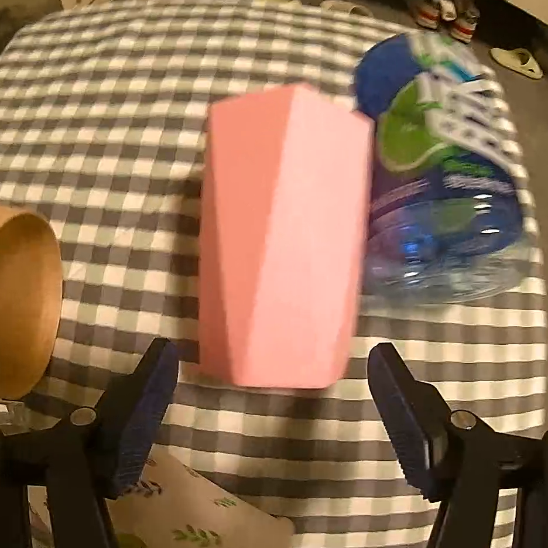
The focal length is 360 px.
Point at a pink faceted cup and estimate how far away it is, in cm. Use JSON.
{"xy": [283, 235], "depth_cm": 10.7}
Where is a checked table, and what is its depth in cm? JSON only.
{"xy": [134, 106], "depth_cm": 18.0}
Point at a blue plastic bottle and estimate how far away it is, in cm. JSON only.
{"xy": [444, 176], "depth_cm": 10.7}
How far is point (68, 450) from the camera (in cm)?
5.8
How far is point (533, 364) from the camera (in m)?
0.151
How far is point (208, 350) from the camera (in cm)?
11.2
